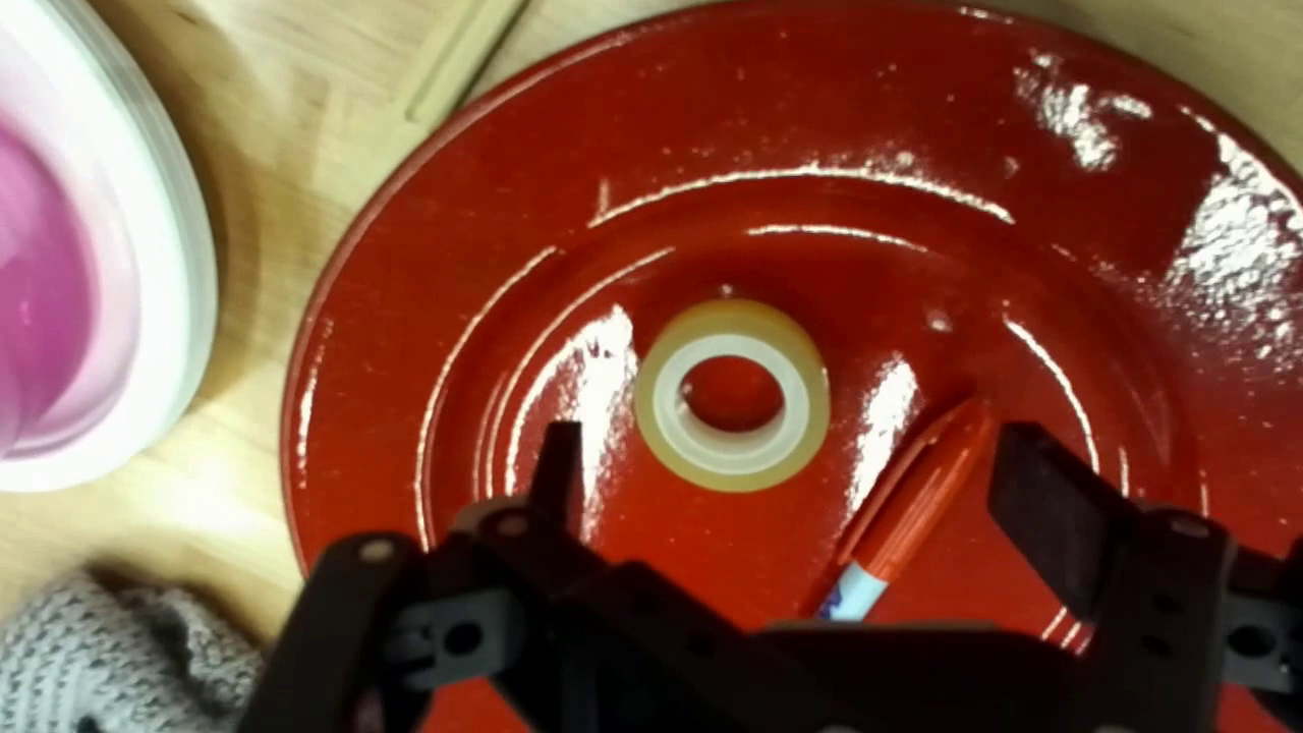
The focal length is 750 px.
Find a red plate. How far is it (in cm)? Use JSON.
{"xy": [907, 169], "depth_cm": 15.1}
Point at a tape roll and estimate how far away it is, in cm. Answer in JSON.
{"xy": [730, 461], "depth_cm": 18.2}
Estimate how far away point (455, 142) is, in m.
0.15
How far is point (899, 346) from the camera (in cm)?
17.6
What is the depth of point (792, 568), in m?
0.20
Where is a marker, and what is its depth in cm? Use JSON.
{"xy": [898, 520], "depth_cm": 18.7}
